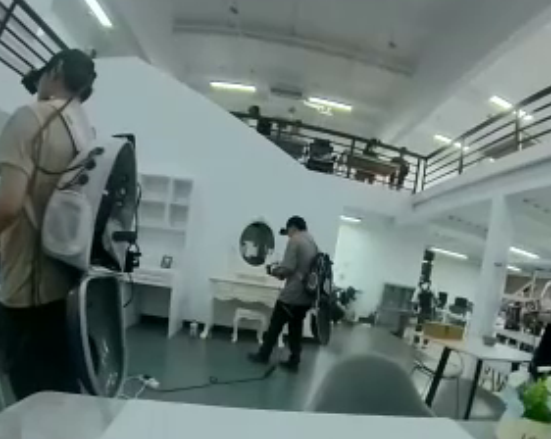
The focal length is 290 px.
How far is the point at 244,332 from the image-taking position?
12.330 ft

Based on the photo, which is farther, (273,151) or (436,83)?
(436,83)

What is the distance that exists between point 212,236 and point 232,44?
5.583m

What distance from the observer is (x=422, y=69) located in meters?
6.333

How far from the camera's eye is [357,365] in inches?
31.29

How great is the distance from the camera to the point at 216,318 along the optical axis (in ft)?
11.931

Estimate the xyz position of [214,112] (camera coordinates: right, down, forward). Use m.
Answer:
(-0.821, -1.468, 4.170)

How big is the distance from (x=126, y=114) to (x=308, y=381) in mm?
4149

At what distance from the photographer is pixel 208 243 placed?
3857mm

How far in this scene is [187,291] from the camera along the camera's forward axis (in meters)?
3.707

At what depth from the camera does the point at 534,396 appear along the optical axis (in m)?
0.376

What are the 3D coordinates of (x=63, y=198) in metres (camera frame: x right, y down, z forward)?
(-0.609, -0.092, 0.806)

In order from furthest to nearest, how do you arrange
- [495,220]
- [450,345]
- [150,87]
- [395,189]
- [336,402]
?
[395,189] → [150,87] → [495,220] → [450,345] → [336,402]

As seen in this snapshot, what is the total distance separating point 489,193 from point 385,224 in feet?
9.086

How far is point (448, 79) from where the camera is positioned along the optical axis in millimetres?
5371

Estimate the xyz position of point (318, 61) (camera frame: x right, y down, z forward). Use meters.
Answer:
(0.959, -3.897, 7.274)

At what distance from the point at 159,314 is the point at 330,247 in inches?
97.80

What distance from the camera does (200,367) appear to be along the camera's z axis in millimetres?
2451

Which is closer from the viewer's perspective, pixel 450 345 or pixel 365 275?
pixel 450 345

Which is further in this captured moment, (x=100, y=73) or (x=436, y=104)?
(x=436, y=104)

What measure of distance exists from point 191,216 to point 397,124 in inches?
252.18

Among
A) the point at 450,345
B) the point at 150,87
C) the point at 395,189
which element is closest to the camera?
the point at 450,345

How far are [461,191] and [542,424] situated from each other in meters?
4.462
